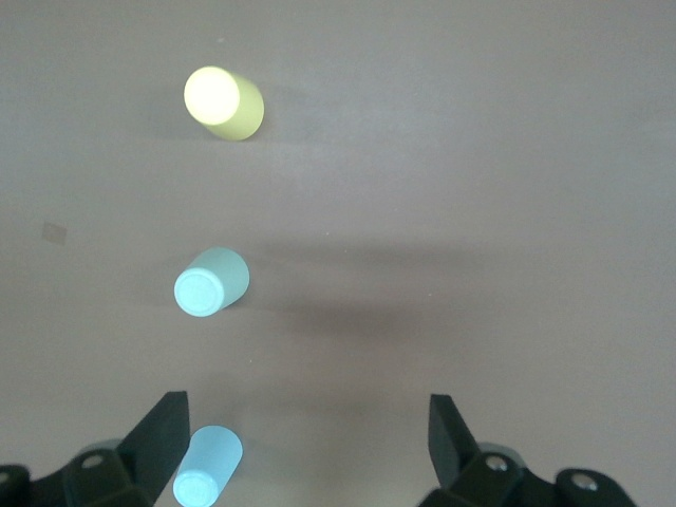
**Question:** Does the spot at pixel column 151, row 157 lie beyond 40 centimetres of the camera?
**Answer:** Yes

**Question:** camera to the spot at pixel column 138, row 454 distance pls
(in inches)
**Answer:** The camera is 4.5 inches from the spot at pixel column 138, row 454.

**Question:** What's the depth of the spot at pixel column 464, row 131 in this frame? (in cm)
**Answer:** It's about 49.6 centimetres away.

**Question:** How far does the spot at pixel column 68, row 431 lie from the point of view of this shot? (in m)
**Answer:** 0.578 metres.

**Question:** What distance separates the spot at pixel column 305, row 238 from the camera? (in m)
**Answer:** Roughly 0.523 metres.

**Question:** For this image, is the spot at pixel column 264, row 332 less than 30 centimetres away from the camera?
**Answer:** No

